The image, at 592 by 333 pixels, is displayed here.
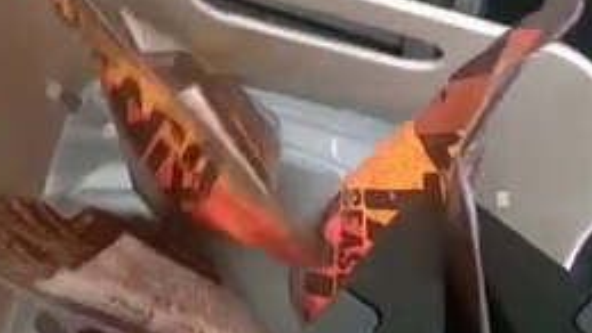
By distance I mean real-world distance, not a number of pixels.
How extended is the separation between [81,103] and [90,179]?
21mm

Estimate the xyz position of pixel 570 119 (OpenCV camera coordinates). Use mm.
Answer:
(60, -10, 157)

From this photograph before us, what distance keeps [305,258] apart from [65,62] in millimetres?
81

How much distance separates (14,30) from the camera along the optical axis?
16.0 cm

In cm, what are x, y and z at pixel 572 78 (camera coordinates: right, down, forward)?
(5.8, -1.8, 15.0)

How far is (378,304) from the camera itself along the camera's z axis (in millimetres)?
72

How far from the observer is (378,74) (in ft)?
0.584

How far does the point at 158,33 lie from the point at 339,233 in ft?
0.206

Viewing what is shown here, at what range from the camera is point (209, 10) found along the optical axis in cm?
16.3

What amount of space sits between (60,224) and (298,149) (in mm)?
86

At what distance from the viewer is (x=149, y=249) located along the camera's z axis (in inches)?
5.89

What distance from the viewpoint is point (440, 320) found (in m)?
0.069

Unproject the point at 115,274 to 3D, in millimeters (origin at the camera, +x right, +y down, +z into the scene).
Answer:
(-32, 19, 139)

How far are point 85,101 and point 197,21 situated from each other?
55 mm

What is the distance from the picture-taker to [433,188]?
0.130 m

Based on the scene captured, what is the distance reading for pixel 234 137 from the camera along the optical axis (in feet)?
0.518

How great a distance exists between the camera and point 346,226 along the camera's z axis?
0.485 ft
